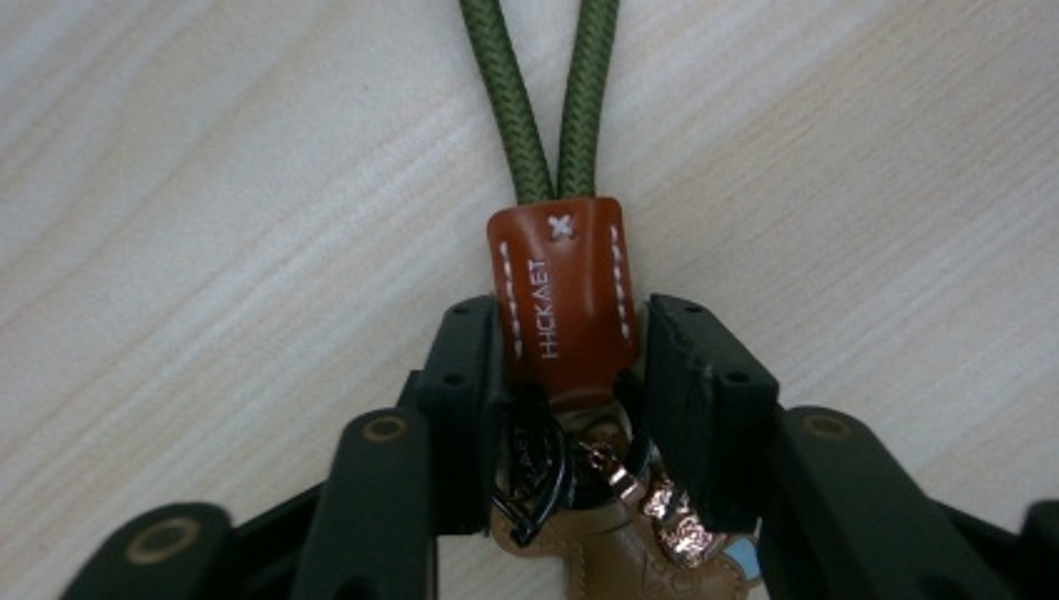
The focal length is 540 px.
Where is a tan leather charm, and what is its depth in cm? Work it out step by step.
Location: (558, 241)
Endpoints: (551, 201), (580, 409)
Size in the image = sqrt((580 - 551)**2 + (409 - 201)**2) = 210 px
True size ~ 3.7 cm
Distance = focal length * true size / size in the image = 540 * 3.7 / 210 = 9.5 cm
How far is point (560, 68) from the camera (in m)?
0.106
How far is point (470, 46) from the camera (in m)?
0.105
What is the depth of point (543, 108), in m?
0.107
